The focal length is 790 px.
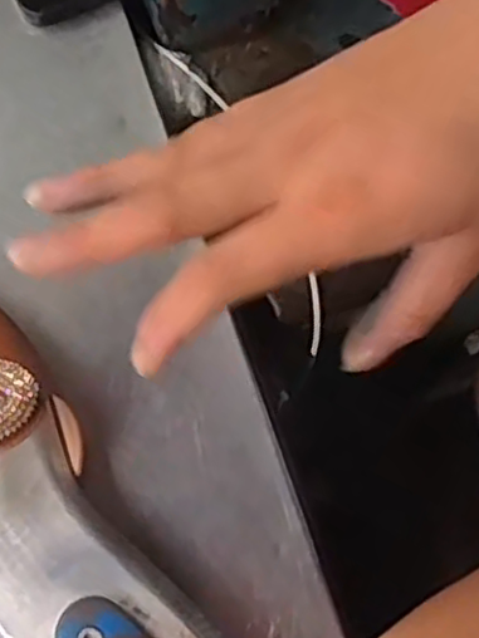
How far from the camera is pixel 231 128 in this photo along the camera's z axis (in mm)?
267

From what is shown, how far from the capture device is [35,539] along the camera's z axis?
318mm

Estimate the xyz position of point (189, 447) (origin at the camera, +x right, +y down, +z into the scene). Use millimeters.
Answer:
(-24, 58, 362)

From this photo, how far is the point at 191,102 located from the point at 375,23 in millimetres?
124

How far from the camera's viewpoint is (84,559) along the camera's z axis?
316 mm

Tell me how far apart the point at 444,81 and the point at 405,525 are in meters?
0.798

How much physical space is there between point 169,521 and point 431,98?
209 mm

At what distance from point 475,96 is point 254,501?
0.651 ft

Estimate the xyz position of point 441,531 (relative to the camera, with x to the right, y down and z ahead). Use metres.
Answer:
(0.228, 0.244, 0.960)

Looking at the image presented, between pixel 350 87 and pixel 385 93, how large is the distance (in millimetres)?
13

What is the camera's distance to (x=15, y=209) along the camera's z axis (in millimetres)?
388

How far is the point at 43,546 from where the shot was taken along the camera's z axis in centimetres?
31.7

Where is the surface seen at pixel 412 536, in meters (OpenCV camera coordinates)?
(0.197, 0.252, 0.963)

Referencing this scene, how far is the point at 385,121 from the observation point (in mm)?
245

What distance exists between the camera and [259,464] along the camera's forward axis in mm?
364

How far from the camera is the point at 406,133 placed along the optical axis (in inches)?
9.53

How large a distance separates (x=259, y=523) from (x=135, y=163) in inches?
6.86

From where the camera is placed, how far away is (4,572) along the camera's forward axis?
31.2 cm
